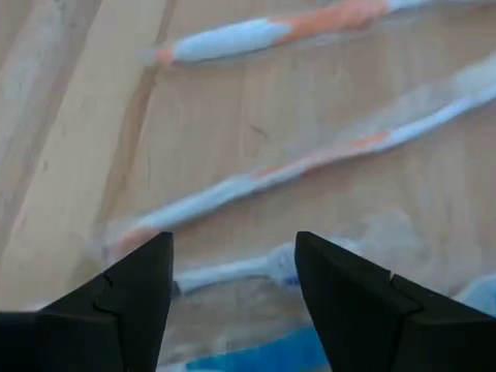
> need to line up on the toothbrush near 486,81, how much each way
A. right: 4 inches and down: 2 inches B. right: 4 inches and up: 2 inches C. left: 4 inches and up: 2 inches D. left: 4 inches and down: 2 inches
B
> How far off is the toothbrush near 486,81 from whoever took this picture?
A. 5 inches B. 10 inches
A
